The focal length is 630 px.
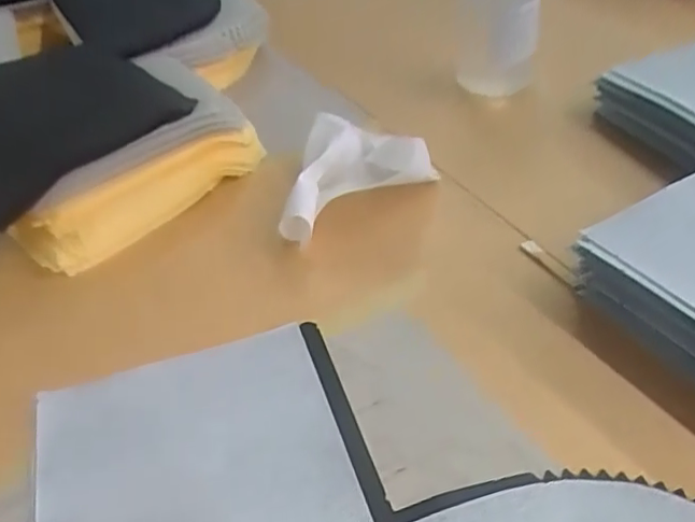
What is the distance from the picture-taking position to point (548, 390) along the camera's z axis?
1.038ft

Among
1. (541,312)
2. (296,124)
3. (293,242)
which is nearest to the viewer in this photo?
(541,312)

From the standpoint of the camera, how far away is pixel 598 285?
0.33 metres

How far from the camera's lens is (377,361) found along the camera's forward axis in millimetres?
334

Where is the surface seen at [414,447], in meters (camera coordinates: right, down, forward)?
(0.031, 0.087, 0.292)

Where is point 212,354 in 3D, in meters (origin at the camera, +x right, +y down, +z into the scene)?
(-0.072, 0.050, 0.334)

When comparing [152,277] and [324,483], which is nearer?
[324,483]

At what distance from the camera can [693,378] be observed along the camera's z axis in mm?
289

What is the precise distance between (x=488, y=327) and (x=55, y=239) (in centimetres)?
26.6

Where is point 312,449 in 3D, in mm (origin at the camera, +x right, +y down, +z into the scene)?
(-16, 87, 289)

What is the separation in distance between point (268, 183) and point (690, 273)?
27.8 cm

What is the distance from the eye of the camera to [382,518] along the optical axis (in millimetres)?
265

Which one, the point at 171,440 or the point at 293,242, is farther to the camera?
the point at 293,242

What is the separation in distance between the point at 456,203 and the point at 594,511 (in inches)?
8.45

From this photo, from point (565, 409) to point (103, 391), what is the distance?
23.3 centimetres

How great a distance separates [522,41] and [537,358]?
286 millimetres

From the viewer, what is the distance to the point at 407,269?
1.285ft

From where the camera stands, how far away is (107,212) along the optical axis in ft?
1.30

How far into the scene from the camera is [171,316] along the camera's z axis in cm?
41.1

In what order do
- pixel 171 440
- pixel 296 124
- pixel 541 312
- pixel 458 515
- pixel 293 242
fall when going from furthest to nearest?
1. pixel 296 124
2. pixel 293 242
3. pixel 541 312
4. pixel 171 440
5. pixel 458 515

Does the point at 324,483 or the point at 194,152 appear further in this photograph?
the point at 194,152

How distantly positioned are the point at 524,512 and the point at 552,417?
5.6 cm

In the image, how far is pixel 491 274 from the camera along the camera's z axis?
38.3cm
